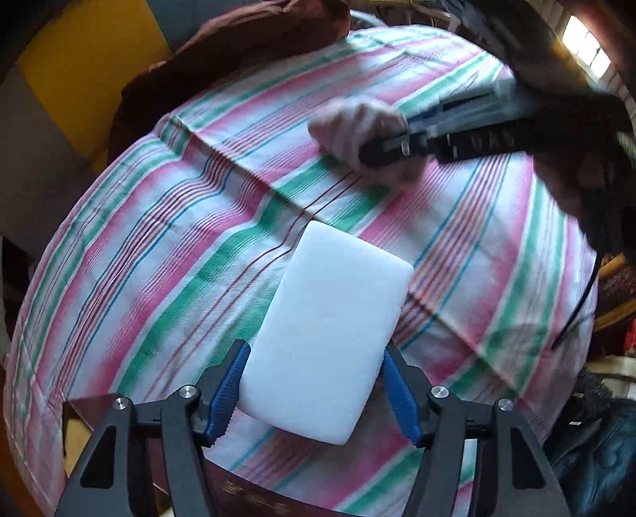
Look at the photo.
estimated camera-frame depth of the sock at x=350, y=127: 157 millimetres
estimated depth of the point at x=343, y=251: 112 millimetres
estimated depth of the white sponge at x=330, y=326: 106 millimetres
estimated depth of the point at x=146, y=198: 177 millimetres
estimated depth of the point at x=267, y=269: 161 millimetres
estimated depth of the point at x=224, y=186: 180 millimetres
